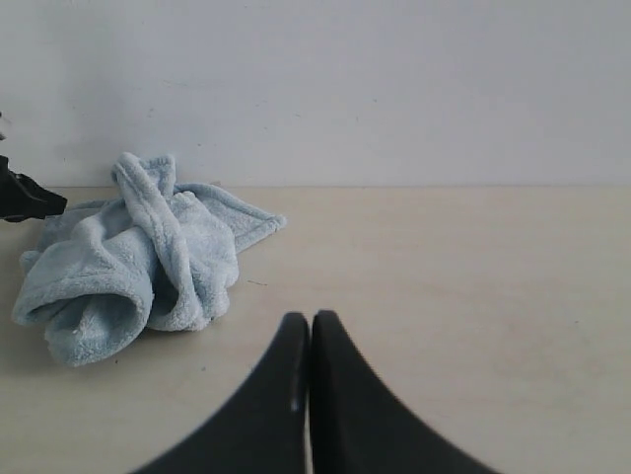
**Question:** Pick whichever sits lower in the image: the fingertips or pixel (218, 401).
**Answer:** Pixel (218, 401)

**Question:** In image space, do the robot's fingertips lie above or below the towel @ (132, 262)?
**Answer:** Below

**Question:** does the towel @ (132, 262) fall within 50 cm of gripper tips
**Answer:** Yes

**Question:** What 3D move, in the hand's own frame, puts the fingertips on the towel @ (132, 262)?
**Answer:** 13.8 cm left, 9.2 cm down, 24.4 cm forward

